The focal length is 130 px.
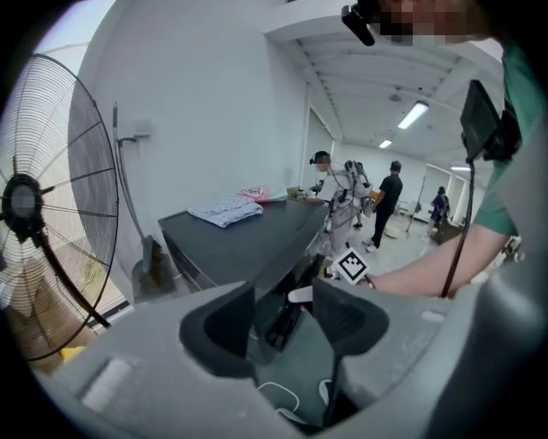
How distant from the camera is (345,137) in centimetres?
434.8

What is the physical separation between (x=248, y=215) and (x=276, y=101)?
1.321m

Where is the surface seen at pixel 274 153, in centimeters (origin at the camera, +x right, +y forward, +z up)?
(-3.8, 130.7, 67.6)

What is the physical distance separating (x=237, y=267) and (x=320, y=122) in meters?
3.596

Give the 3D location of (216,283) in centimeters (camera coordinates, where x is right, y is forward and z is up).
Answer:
(-10.7, 19.7, -11.8)

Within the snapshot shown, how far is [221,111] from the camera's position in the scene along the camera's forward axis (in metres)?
0.672

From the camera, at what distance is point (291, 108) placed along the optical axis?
51.47 inches

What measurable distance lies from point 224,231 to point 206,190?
0.580 m

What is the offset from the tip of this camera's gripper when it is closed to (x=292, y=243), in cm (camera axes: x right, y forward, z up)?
(2.9, 21.6, -1.6)

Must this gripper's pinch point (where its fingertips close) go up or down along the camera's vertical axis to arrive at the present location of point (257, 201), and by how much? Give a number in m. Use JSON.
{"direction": "up", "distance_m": 0.122}

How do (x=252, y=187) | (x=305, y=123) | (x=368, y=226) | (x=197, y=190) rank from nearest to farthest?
(x=197, y=190) < (x=252, y=187) < (x=305, y=123) < (x=368, y=226)

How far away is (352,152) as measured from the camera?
4415 mm

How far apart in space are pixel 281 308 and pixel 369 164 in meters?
5.778

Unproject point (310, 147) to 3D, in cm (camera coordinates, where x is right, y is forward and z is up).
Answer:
(68.0, 248.6, 142.8)

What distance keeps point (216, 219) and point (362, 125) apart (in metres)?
4.465

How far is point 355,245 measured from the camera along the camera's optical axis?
7.524 ft

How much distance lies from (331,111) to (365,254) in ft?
10.790

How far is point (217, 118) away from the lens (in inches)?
26.44

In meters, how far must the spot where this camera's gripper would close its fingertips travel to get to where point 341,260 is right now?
0.198

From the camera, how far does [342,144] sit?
4548mm

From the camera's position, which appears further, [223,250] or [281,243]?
[281,243]

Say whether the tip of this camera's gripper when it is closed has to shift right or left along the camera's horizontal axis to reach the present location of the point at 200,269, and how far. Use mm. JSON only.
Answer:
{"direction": "left", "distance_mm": 159}

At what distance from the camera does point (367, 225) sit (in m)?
3.136

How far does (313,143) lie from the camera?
2.586 m

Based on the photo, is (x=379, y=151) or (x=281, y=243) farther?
(x=379, y=151)

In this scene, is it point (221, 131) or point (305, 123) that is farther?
point (305, 123)

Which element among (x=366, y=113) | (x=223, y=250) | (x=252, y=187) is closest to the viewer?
(x=223, y=250)
